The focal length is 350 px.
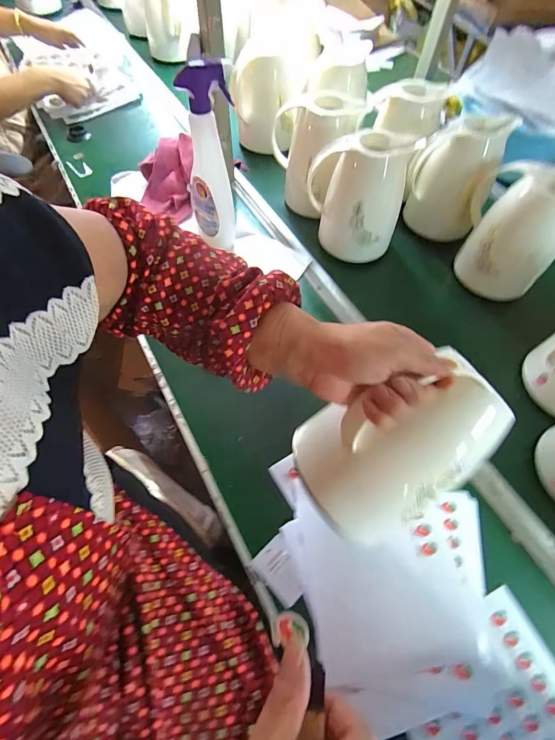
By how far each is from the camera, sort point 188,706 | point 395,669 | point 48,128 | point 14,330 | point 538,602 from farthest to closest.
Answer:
point 48,128 > point 538,602 > point 395,669 > point 188,706 > point 14,330

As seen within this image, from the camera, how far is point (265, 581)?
448 millimetres

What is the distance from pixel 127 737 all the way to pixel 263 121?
111.0 cm

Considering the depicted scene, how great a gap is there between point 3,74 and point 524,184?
3.989ft

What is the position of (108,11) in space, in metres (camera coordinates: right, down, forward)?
(-0.642, -1.363, 1.346)

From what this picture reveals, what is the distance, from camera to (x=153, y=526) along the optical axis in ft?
1.24

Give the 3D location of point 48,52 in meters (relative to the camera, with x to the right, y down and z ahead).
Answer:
(-0.721, -1.000, 1.112)

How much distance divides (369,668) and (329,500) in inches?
8.31

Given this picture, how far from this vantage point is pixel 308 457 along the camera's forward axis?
383 millimetres

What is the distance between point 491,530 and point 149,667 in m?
0.45

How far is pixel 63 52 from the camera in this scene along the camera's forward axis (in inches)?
42.77

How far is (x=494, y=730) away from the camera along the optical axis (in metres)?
0.38

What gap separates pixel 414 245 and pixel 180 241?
2.044ft

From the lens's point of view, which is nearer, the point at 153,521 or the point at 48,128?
the point at 153,521

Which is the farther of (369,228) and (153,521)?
(369,228)

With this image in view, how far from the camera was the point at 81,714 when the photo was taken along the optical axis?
0.905ft

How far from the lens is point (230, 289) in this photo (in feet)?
0.96

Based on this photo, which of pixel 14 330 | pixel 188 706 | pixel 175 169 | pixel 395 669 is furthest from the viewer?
pixel 175 169

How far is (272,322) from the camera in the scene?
0.985ft

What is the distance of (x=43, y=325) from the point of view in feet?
0.74

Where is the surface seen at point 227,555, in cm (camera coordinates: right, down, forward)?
(-7.3, 27.4, 52.2)

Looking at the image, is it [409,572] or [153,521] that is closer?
[153,521]

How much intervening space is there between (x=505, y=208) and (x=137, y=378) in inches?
38.85
